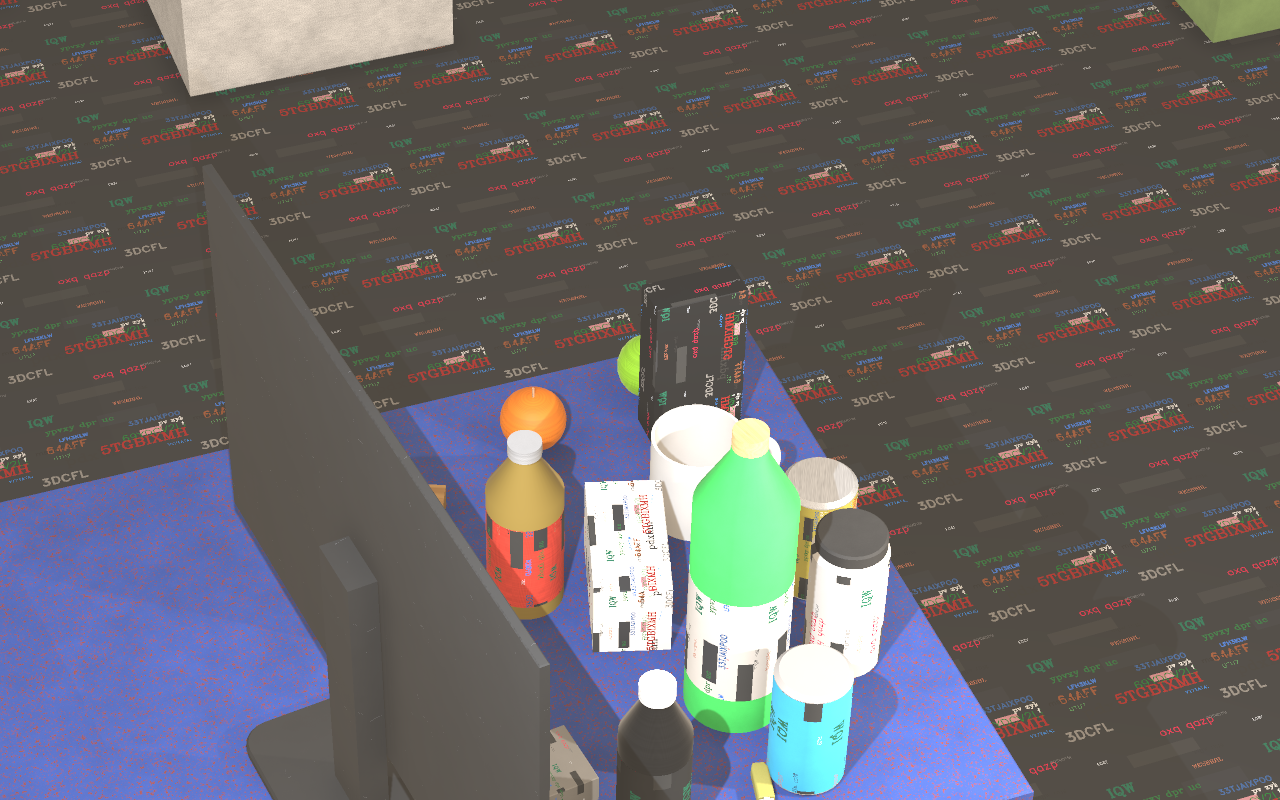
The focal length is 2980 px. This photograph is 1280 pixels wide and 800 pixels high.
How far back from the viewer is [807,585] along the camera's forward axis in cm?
264.3

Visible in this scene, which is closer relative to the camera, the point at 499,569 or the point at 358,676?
the point at 358,676

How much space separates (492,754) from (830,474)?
0.57 metres

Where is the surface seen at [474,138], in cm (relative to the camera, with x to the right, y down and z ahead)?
(-26.0, -41.1, 468.5)

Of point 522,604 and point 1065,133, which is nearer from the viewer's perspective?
point 522,604

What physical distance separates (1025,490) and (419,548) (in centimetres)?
208.5

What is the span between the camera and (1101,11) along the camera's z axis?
4.98m

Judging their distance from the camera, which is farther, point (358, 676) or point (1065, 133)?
point (1065, 133)

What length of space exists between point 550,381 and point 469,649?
77.8cm

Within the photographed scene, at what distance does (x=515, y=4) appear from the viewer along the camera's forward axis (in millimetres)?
4959

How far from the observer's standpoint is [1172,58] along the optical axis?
4.89 m

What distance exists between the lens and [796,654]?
2446mm

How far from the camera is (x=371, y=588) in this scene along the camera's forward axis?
7.477ft

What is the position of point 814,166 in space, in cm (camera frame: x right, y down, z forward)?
(27.2, -36.5, 465.1)

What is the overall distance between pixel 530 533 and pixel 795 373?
1.76 metres

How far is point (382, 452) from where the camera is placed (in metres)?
2.16

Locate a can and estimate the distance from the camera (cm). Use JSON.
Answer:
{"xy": [809, 718], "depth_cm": 242.4}

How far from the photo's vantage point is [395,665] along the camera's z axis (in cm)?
231.0
